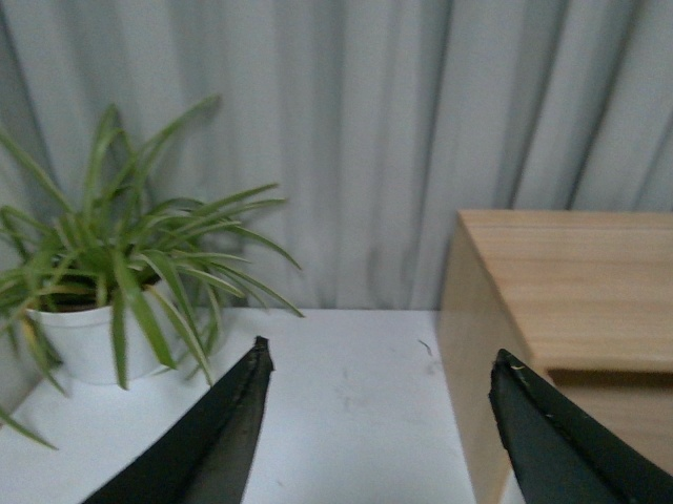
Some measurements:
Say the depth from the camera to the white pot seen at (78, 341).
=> 49 centimetres, roughly.
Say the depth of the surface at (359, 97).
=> 52 centimetres, roughly.
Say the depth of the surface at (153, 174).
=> 58 centimetres, roughly.
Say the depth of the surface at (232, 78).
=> 51 centimetres, roughly.
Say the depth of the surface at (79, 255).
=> 50 centimetres, roughly.
